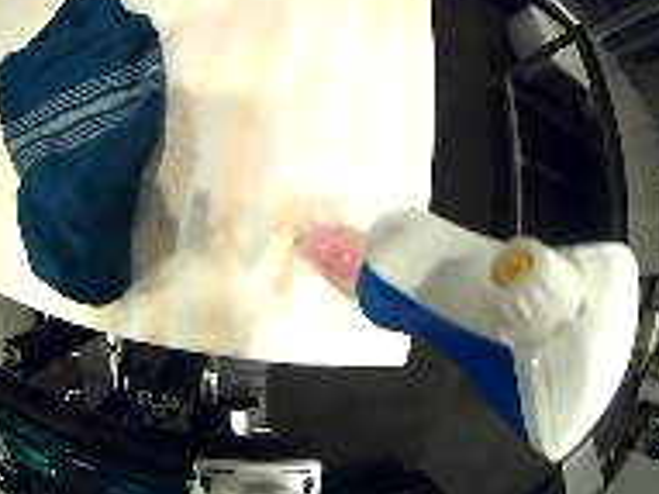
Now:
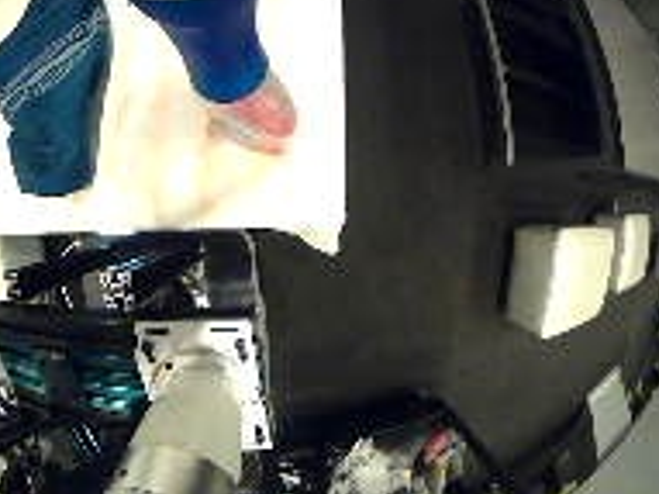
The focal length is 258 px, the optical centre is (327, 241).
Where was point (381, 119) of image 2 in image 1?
hidden
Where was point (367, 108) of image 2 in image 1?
hidden
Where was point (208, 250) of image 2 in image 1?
hidden
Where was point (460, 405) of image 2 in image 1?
[441, 475]
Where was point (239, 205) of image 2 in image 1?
[309, 343]
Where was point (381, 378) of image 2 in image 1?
[368, 448]
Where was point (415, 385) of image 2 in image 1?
[400, 457]
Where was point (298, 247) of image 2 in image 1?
hidden
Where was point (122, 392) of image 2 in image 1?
out of view
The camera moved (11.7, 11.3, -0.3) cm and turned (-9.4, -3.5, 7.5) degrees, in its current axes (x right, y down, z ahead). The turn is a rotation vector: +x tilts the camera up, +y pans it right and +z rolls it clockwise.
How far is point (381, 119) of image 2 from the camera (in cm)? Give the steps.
Match in image 1: hidden, so can't triangulate
Estimated depth: about 96.5 cm
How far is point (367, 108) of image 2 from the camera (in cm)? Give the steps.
Match in image 1: hidden, so can't triangulate
Estimated depth: about 95.2 cm
